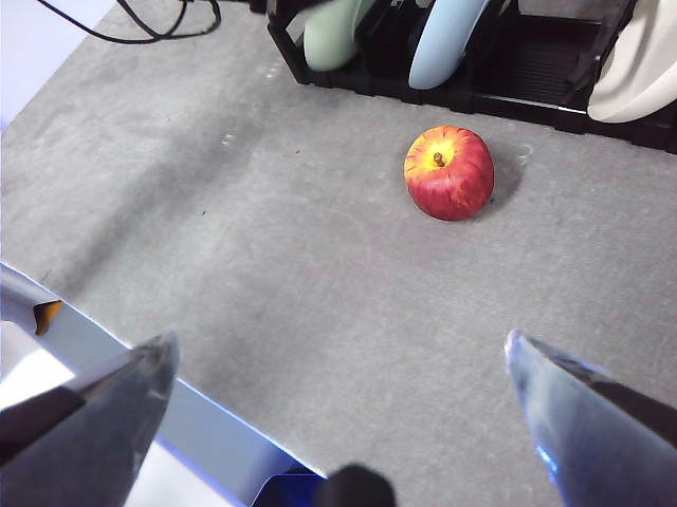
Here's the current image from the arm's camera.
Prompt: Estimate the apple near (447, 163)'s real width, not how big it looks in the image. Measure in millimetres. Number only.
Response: 67

